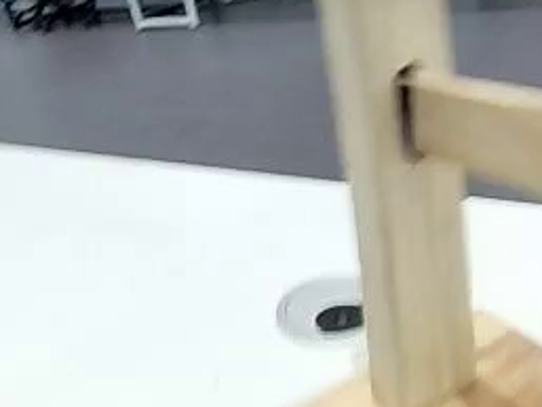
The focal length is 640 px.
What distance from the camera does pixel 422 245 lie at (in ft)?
0.690

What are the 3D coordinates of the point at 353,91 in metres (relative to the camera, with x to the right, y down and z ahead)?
(0.024, -0.033, 0.188)

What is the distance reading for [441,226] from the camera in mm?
211

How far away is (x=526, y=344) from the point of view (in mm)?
254

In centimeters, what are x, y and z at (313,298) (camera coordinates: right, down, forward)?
(2.2, 5.0, 33.1)

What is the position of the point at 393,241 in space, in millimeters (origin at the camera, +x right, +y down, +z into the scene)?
(40, 12, 205)

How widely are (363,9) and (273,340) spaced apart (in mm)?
175

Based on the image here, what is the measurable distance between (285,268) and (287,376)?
0.090 metres

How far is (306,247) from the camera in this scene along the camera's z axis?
37.5 cm

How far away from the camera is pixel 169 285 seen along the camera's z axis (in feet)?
1.183

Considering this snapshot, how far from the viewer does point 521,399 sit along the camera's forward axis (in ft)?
0.749

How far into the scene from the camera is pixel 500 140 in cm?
16.3

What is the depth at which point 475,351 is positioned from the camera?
25.8 cm

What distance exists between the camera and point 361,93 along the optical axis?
0.186 m
